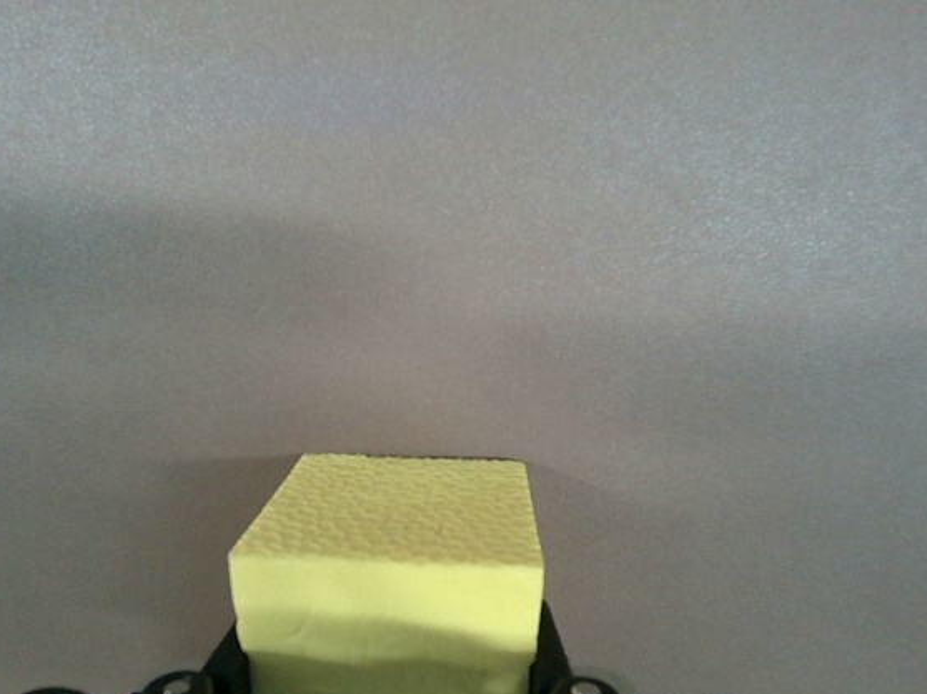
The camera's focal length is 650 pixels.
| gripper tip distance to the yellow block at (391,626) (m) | 0.045 |
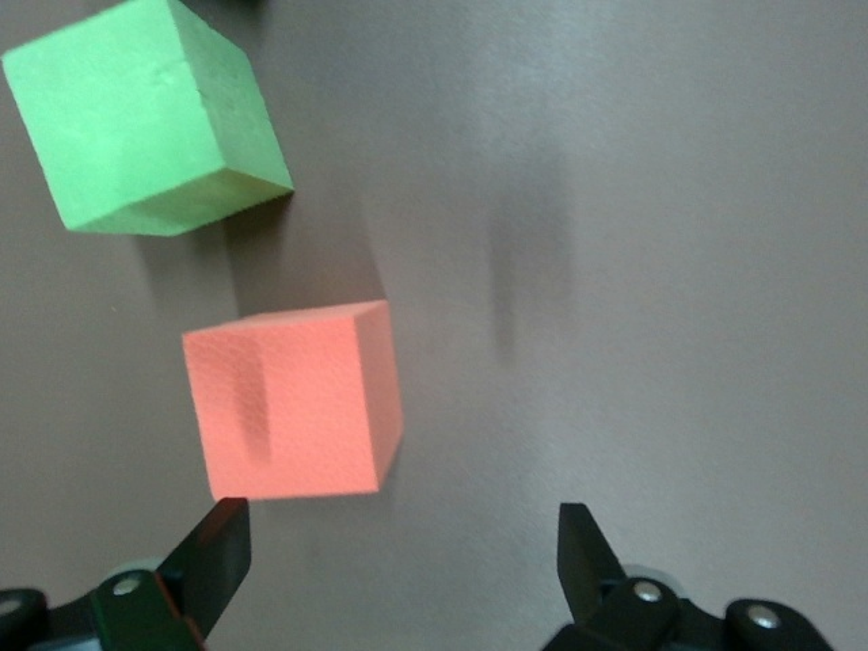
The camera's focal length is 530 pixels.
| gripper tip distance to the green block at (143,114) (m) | 0.156 |
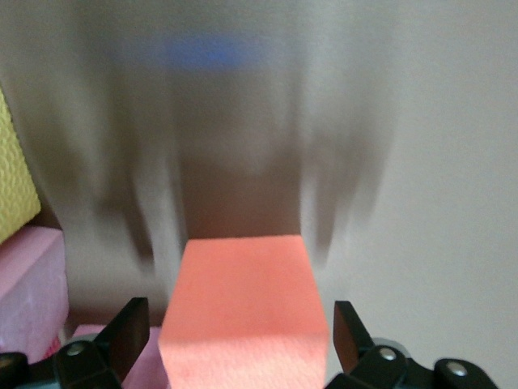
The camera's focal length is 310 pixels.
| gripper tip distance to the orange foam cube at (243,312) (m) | 0.053 |
